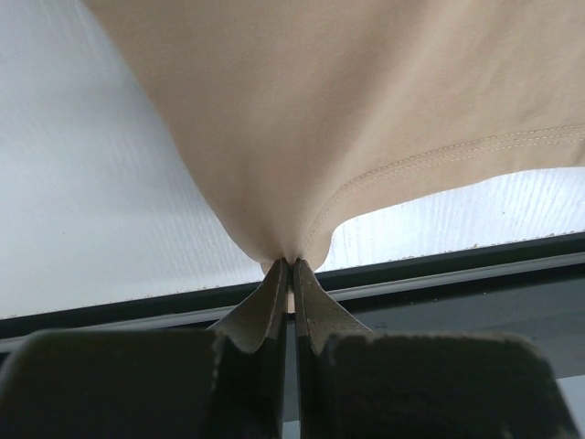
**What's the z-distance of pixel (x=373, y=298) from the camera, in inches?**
8.5 inches

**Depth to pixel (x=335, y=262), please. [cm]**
19.2 centimeters

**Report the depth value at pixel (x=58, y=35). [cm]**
11.5 centimeters

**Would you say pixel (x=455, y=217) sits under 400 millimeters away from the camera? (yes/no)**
yes

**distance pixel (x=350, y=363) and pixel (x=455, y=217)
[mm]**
166 millimeters

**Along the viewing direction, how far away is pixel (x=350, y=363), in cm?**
3.3 centimeters

